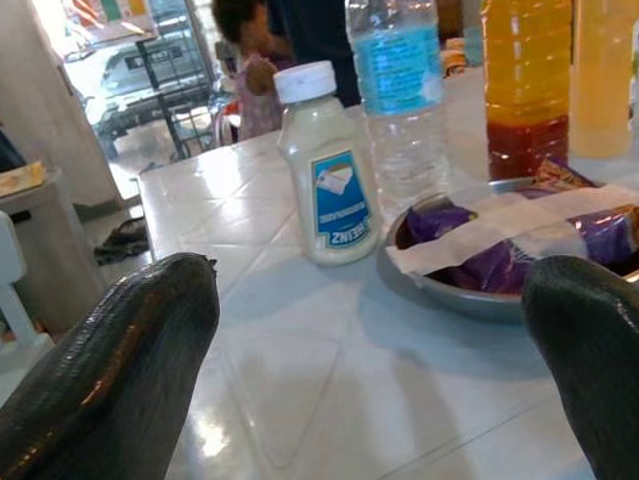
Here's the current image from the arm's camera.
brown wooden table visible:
no
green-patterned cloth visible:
no
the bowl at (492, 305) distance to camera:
0.246 m
